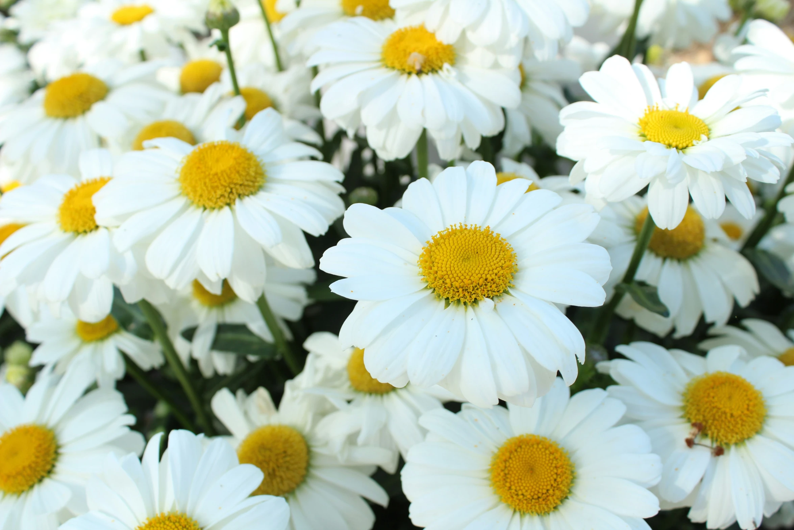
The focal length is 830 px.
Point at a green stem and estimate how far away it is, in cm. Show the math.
Pixel: (627, 280)
Opposite edges: (594, 342), (652, 219)
Span in pixels = √((652 - 594)² + (342 - 219)²) = 136 px
Physical span ≈ 4.6 cm
Distance = focal length · physical span / span in pixels = 830 · 4.6 / 136 = 28.1 cm
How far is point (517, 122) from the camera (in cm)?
32.6
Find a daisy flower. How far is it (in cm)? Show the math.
Pixel: (470, 285)
Opposite edges: (332, 285), (601, 287)
Span in pixels = √((601 - 332)² + (287 - 285)²) = 269 px
Physical span ≈ 6.9 cm
Distance = focal length · physical span / span in pixels = 830 · 6.9 / 269 = 21.3 cm
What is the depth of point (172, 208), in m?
0.254
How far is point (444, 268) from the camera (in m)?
0.214
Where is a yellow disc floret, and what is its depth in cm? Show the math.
Pixel: (468, 263)
Opposite edges: (418, 263), (515, 264)
Span in pixels = √((515 - 418)² + (264 - 263)²) = 97 px
Physical span ≈ 2.5 cm
Distance = focal length · physical span / span in pixels = 830 · 2.5 / 97 = 21.4 cm
